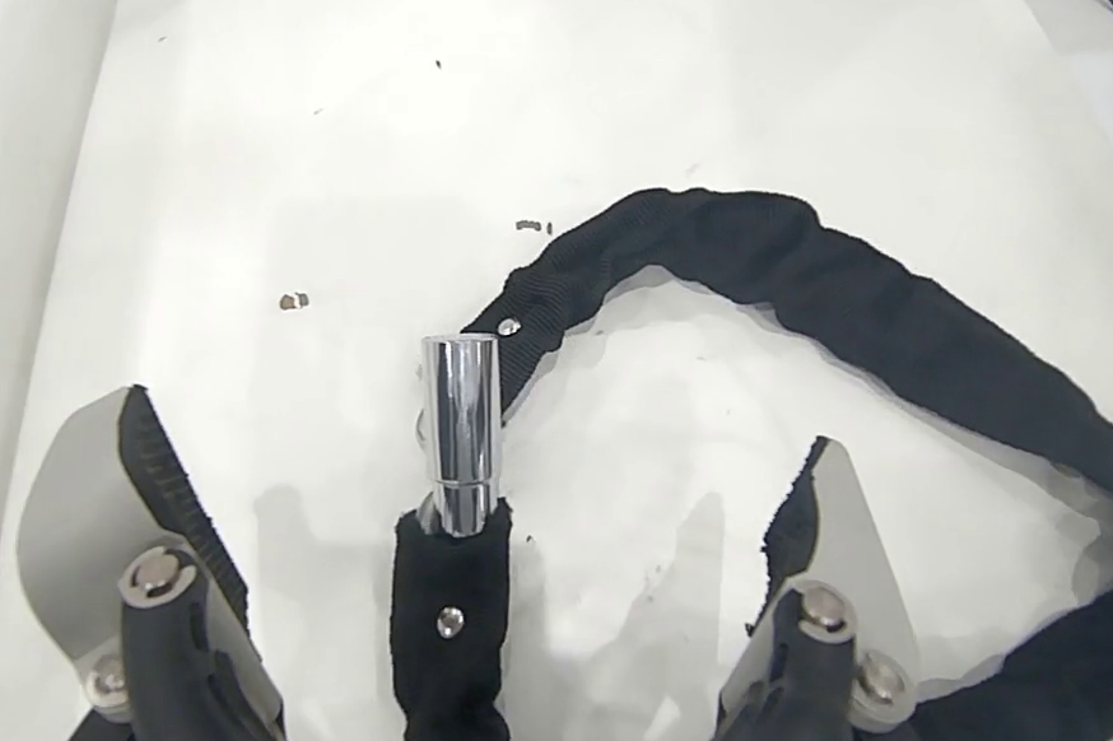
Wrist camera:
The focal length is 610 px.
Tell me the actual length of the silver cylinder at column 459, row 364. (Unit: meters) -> 0.05
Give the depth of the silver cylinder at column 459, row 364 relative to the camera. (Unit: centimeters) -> 14
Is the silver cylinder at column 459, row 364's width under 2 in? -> yes
